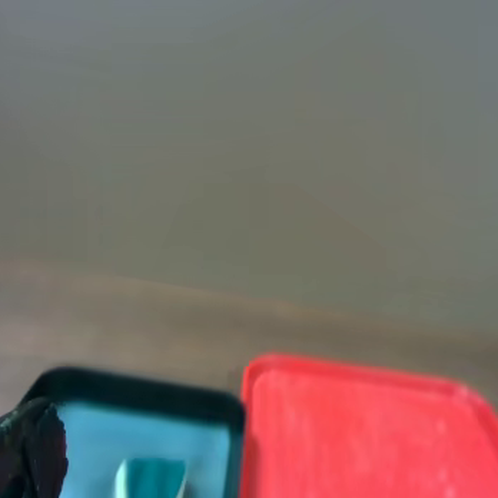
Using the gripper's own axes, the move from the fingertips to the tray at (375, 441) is 8.3 cm right, 30.5 cm down and 27.3 cm forward.
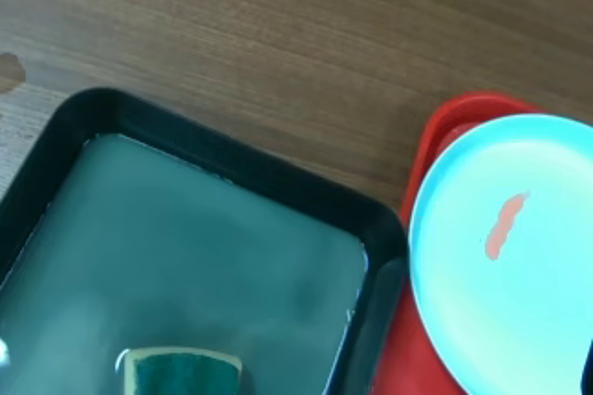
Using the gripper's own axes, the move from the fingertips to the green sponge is 4.8 cm left, 13.8 cm down and 12.3 cm forward.
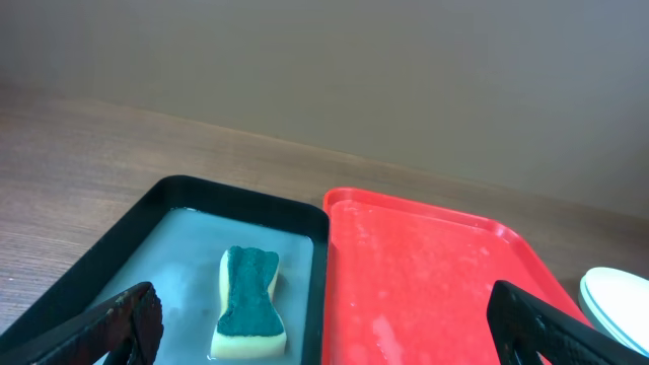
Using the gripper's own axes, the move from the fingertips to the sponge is 5.4 cm left, 13.2 cm down and 9.2 cm forward.
